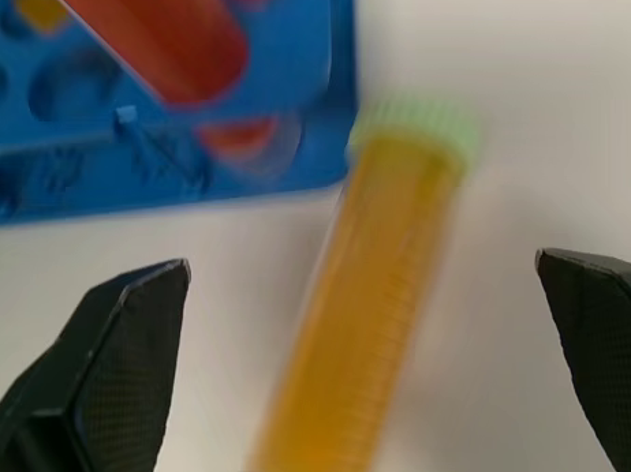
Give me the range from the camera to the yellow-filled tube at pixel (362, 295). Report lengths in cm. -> roughly 13.3 cm
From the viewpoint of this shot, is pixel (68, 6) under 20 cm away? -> yes
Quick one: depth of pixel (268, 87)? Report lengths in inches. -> roughly 5.4 in
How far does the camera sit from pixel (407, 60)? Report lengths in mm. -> roughly 186 mm
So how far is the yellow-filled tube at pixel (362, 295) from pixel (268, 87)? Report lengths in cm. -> roughly 5.7 cm
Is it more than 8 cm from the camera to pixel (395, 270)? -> yes
